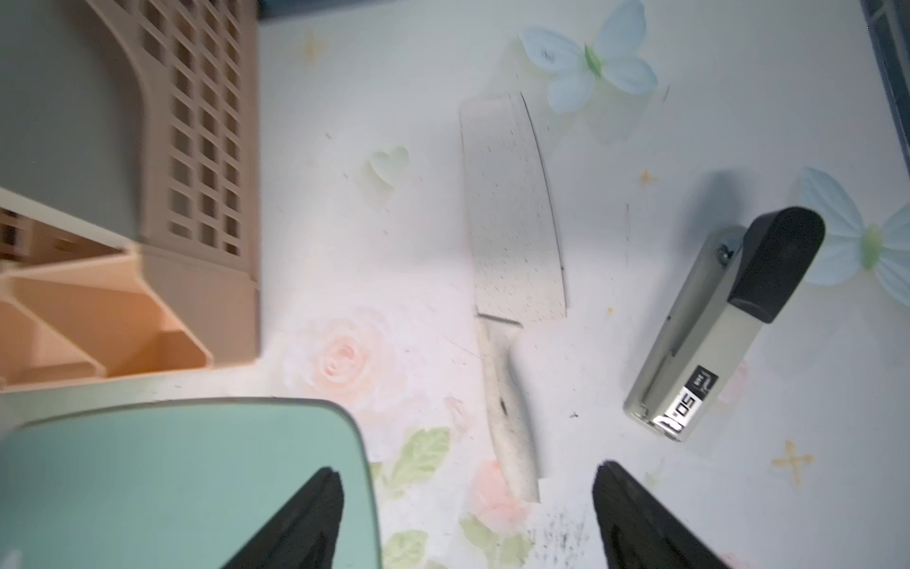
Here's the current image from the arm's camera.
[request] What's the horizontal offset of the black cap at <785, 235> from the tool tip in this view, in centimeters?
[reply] Probably 19.2 cm to the right.
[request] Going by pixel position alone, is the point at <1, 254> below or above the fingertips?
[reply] The point at <1, 254> appears above the fingertips in the 2D image.
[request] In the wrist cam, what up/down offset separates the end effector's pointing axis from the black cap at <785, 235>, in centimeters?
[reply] Around 3.2 cm up, I think.
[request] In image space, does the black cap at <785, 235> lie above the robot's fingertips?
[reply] Yes.
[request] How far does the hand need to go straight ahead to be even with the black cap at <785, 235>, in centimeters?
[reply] About 12.0 cm, forward only.
